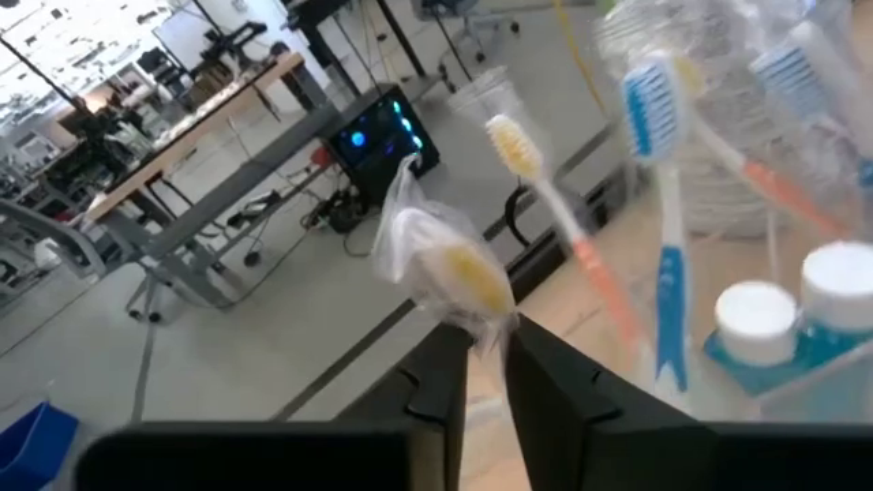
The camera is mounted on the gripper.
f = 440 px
How far to the side of the end effector does the white cap seen at (756, 307) lie? (Unit: centimetres) Digits only. Count right as positive. Answer: +9.7
What's the approach-axis offset to the white cap seen at (756, 307) from the fingertips? (Unit: centimetres) Digits only. Answer: 3.6
Should the TCP slide left or right to align with the blue-bristled toothbrush seen at (656, 117)? Answer: right
Report the distance the blue-bristled toothbrush seen at (656, 117) lies ahead of the fingertips along the gripper's heading. (Unit: centimetres) Digits only. Answer: 5.2
In its own camera frame, must the tool tip rise or drop to point straight at the blue-bristled toothbrush seen at (656, 117)? Answer: up
